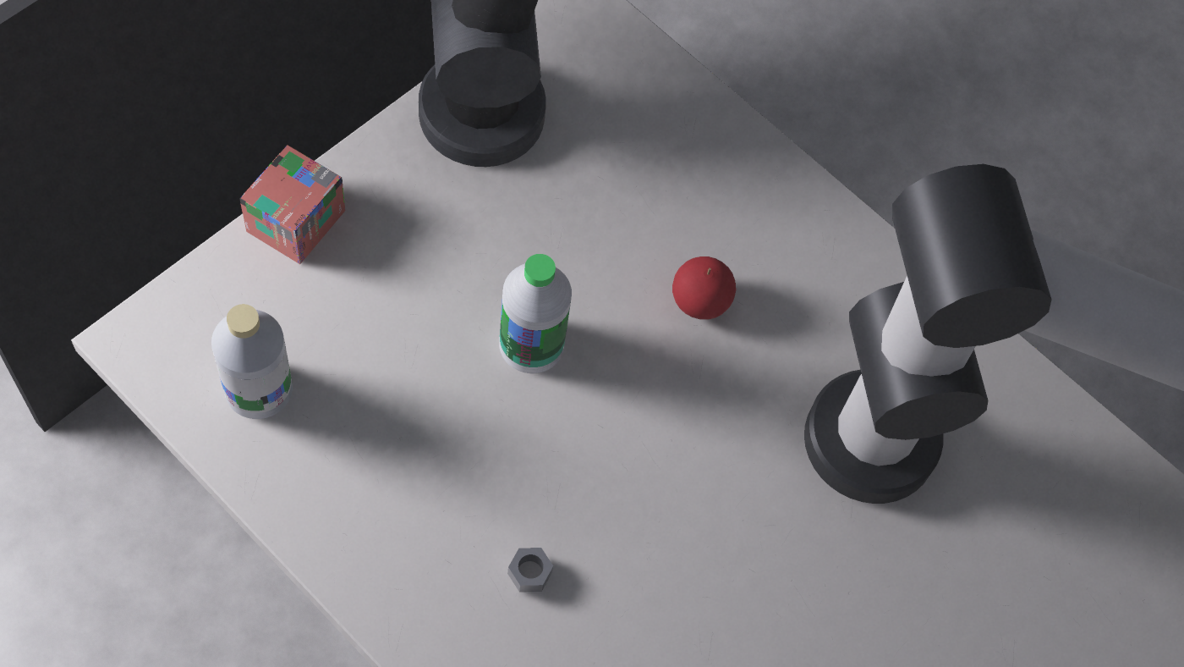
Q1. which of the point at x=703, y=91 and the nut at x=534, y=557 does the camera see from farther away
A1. the point at x=703, y=91

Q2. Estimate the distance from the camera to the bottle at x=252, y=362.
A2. 1.60m

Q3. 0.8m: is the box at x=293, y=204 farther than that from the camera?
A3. yes

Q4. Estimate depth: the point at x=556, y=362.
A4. 1.76m

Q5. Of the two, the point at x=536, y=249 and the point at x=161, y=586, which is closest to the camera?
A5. the point at x=536, y=249

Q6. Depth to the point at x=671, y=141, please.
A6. 1.90m

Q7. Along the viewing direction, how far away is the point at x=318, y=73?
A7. 2.25m

